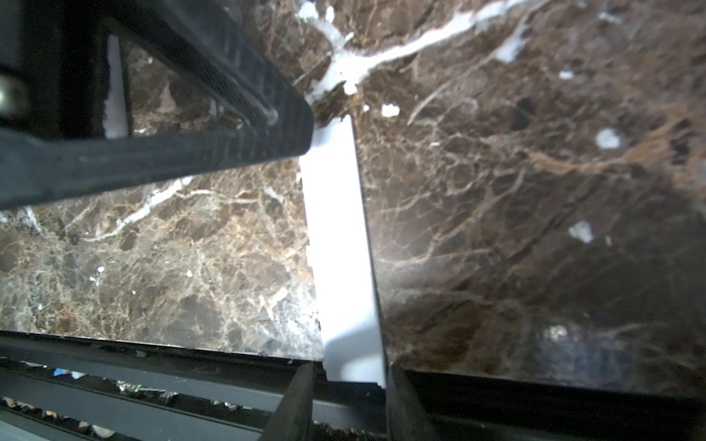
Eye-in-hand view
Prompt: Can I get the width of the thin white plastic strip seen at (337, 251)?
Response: 1.1 in.

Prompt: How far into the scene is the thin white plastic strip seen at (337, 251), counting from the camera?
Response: 4.0 in.

